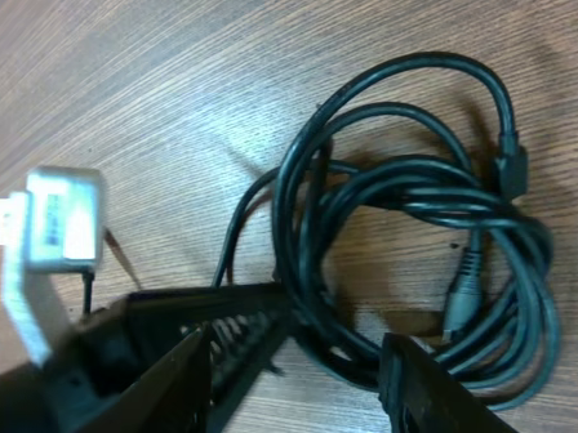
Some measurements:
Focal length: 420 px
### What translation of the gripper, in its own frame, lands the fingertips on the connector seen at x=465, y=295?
71 mm right, 43 mm down, 78 mm forward

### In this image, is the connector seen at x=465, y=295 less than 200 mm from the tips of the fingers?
Yes

